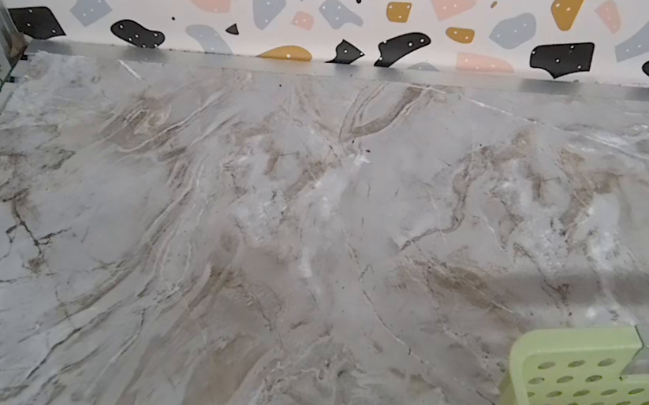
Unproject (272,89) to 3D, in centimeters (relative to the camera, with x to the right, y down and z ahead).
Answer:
(-4.5, -9.1, 45.6)

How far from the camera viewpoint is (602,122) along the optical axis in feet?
1.454

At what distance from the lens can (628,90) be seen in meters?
0.482

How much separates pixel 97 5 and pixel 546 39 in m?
0.408

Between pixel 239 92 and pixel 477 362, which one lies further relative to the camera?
pixel 239 92

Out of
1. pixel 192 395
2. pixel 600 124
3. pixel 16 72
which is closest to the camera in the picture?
pixel 192 395

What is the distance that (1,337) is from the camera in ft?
1.063

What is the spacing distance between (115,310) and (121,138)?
14.1cm

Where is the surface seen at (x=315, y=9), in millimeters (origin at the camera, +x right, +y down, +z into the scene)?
(-8, -159, 466)

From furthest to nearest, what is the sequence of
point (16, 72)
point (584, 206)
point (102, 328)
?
point (16, 72) > point (584, 206) > point (102, 328)

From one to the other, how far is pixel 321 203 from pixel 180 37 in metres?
0.227

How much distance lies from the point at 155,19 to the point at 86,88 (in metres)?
0.089

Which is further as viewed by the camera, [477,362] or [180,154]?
[180,154]

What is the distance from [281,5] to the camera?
465 millimetres

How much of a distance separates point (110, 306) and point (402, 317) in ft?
0.607

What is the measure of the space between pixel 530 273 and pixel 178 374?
235mm

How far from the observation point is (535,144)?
427mm

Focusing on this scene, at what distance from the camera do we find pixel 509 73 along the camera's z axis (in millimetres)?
502

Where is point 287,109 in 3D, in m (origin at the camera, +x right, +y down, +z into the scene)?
(-0.031, -0.073, 0.441)

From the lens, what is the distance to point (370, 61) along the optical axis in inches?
19.75

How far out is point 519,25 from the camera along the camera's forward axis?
46.7 cm

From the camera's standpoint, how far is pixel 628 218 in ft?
1.273
